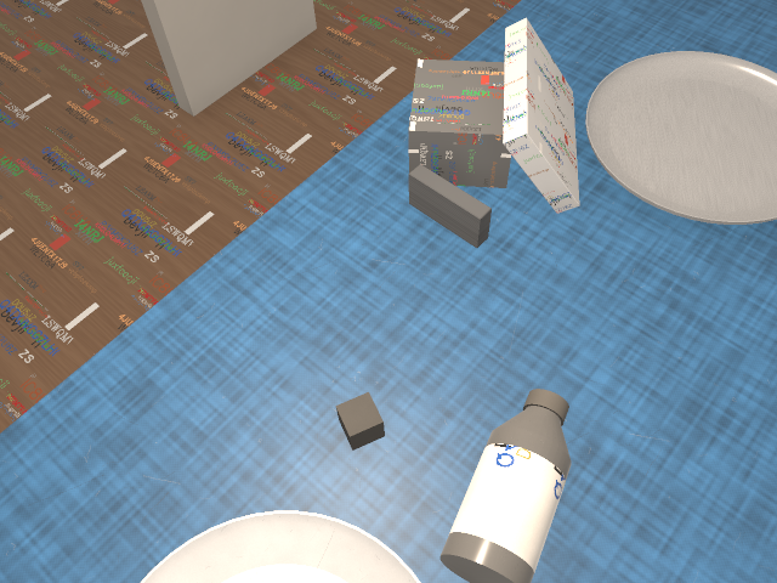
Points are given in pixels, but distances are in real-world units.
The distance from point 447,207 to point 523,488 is 0.262m.
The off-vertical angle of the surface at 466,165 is 0 deg.
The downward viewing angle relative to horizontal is 56 deg.
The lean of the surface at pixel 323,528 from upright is 55 deg.
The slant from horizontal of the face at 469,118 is 0 deg.
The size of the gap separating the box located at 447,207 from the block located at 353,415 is 0.176m.
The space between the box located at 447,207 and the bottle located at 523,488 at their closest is 0.157m.
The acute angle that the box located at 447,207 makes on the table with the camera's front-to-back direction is 45 deg.
